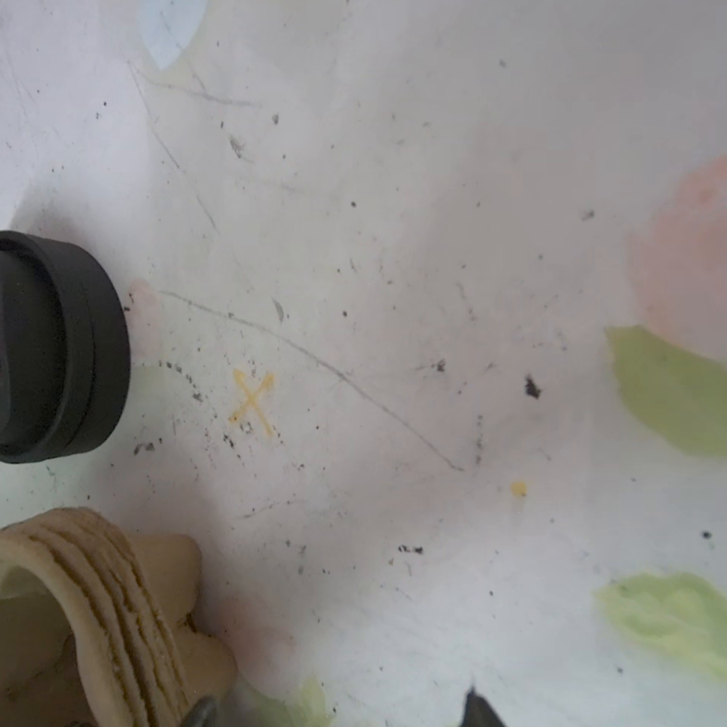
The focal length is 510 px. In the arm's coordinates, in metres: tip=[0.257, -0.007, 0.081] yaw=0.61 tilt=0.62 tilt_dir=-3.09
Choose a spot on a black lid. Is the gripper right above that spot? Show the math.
Black lid: at (25, 328)
Where the gripper would land: (453, 579)
Error right in the image ≈ -0.149 m
Error up in the image ≈ 0.073 m
Image right, in the arm's axes = (cos(yaw), sin(yaw)) = (cos(0.61), sin(0.61)) = (0.820, 0.573)
Image up, in the arm's axes = (-sin(yaw), cos(yaw)) = (-0.573, 0.820)
Move = error right * image right + error up * image up = -0.149 * (0.820, 0.573) + 0.073 * (-0.573, 0.820) = (-0.164, -0.026) m
Goal = tip + move = (0.257, -0.007) + (-0.164, -0.026) = (0.093, -0.033) m
Distance to move = sqrt((-0.164)^2 + (-0.026)^2) = 0.166 m
Lined up (within 0.02 m)? 0.166 >= 0.02, so no
